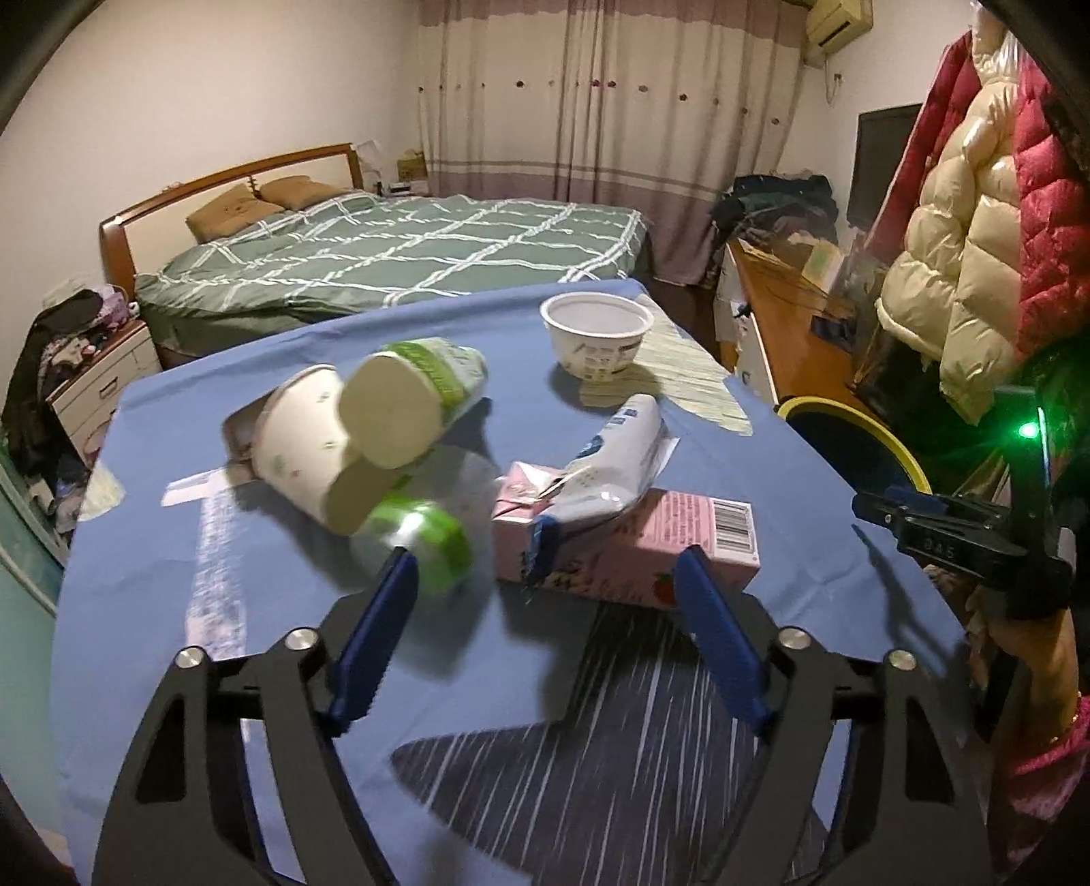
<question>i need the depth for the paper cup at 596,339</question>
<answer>~30.2 centimeters.</answer>
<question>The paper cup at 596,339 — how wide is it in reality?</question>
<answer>~7.2 centimeters.</answer>
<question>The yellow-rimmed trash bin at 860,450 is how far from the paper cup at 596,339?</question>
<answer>~41.3 centimeters.</answer>
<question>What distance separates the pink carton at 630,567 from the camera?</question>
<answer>~17.5 centimeters.</answer>
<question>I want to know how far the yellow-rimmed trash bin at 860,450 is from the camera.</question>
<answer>~43.6 centimeters.</answer>
